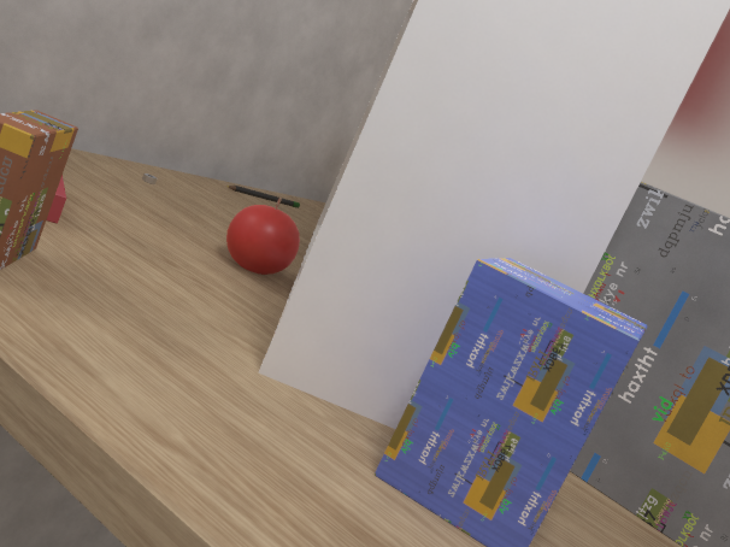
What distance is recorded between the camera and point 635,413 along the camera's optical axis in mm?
501

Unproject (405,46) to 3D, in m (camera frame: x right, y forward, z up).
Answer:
(0.022, 0.417, 0.121)

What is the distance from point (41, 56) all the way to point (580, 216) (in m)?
0.595

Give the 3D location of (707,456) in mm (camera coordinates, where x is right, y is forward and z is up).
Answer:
(210, 475, -112)

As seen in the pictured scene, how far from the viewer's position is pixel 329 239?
439mm

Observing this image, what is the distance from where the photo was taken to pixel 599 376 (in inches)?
13.70

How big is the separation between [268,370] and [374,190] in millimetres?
122

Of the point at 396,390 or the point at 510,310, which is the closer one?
the point at 510,310

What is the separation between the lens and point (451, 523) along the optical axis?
377mm

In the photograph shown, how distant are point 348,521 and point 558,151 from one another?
227 mm

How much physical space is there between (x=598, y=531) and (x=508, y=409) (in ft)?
0.444

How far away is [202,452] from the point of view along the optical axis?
34.2cm

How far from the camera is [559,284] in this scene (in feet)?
1.340

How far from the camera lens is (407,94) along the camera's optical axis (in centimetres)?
42.2

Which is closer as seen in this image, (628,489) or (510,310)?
(510,310)

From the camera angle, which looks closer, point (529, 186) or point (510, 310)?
point (510, 310)

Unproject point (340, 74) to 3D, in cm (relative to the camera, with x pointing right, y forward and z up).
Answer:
(-3.7, 118.0, 30.2)

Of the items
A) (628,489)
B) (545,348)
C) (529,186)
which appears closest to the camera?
(545,348)

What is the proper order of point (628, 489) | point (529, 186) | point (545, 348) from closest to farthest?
point (545, 348)
point (529, 186)
point (628, 489)

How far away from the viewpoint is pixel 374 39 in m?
1.206

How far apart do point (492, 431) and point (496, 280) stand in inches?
2.83

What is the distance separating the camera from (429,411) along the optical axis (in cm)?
37.9

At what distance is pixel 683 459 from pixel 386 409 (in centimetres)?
19.0
